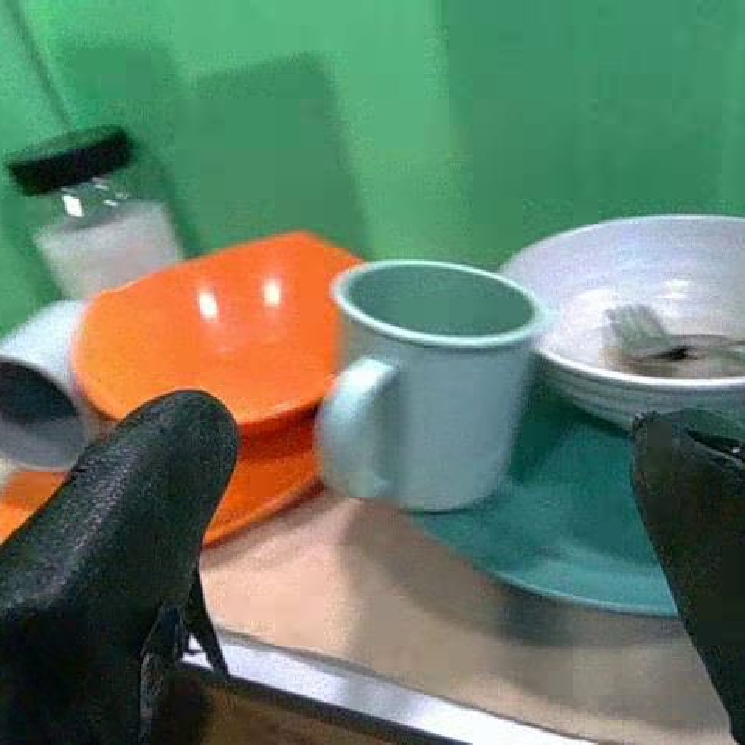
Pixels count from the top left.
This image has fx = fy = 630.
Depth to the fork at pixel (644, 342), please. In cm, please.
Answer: 32.0cm
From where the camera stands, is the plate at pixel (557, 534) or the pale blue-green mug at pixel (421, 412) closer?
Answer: the pale blue-green mug
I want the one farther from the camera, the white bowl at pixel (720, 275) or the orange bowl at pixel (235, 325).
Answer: the orange bowl
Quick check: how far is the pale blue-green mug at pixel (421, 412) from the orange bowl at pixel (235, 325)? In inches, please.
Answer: 8.8in
